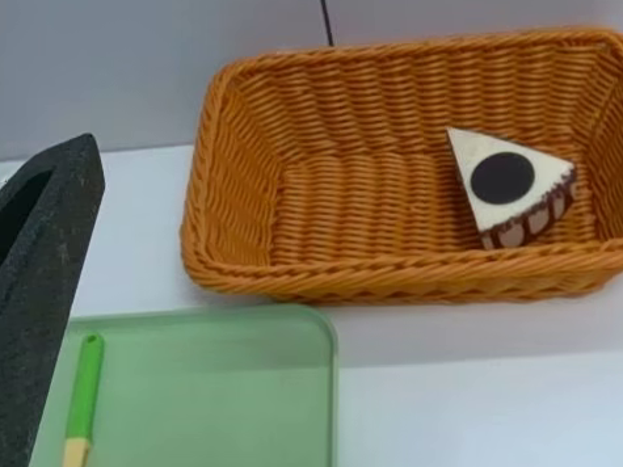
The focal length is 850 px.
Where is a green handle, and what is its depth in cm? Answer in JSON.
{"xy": [83, 404], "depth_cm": 53.4}
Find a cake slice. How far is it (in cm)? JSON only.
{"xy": [520, 181], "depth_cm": 53.6}
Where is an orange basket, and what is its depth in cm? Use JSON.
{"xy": [327, 210], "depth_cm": 61.5}
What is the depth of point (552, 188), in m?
0.53
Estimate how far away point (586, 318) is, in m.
0.54
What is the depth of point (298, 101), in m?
0.62
